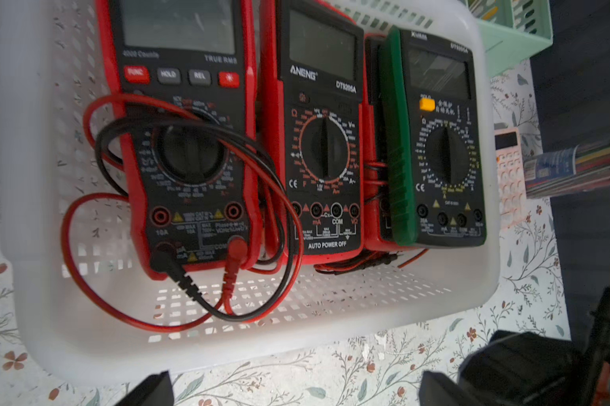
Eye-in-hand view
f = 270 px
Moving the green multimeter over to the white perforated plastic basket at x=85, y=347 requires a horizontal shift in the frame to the left.
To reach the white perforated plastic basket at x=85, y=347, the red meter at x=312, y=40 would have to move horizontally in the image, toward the left.
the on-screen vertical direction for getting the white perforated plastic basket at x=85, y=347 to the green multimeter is up
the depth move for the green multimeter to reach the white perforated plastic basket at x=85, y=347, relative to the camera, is closer
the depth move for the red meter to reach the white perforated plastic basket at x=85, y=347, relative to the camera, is closer
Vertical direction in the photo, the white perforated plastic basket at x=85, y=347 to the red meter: up.
